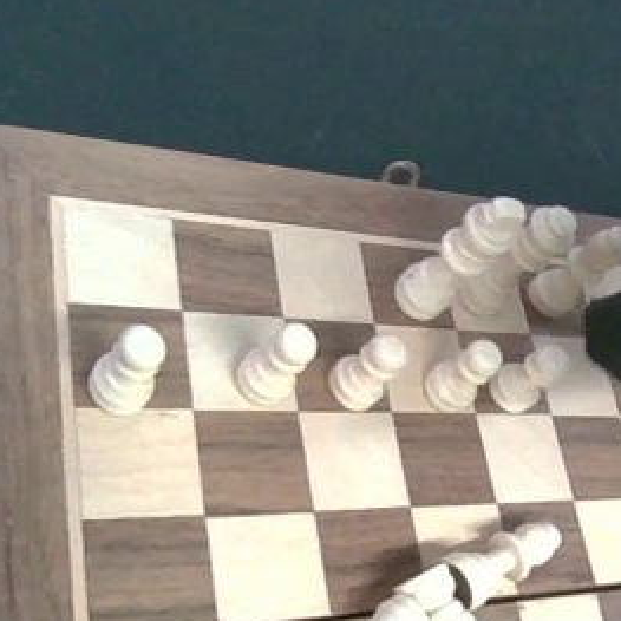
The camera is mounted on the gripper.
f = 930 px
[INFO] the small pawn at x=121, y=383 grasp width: 0.015m
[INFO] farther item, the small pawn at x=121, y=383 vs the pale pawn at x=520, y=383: the pale pawn
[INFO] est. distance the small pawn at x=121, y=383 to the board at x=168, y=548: 0.042m
